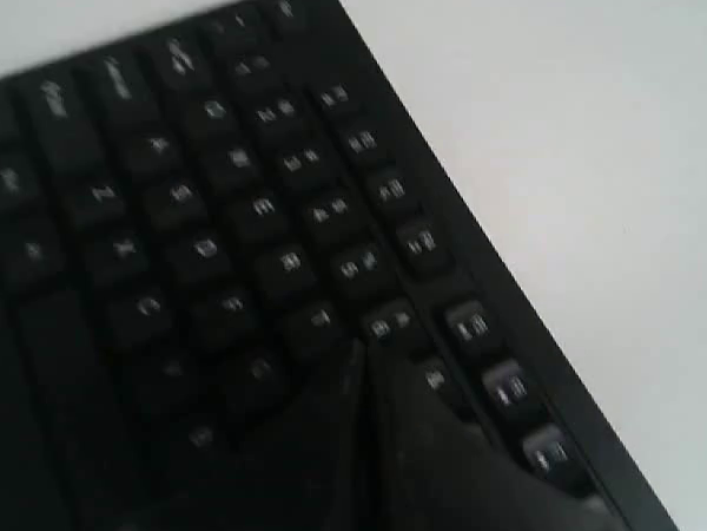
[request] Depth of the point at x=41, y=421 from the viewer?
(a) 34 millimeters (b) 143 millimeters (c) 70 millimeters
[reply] b
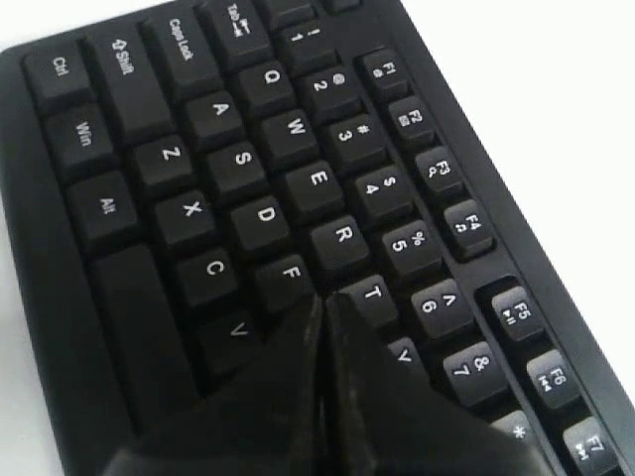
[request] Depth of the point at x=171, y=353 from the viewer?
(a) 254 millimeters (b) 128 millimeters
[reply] b
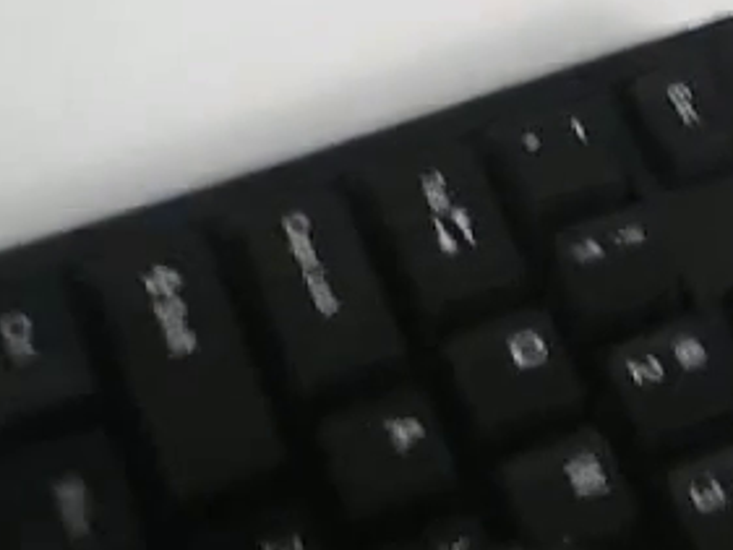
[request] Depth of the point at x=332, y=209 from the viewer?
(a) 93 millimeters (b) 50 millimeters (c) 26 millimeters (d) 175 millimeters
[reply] d
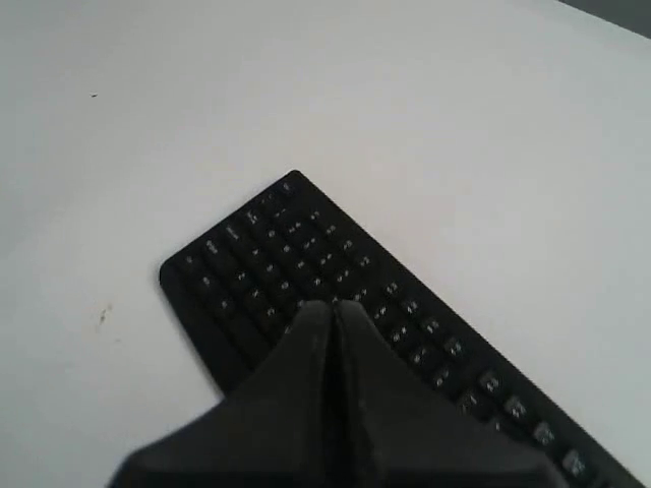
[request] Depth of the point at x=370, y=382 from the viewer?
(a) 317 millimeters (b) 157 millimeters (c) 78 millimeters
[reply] c
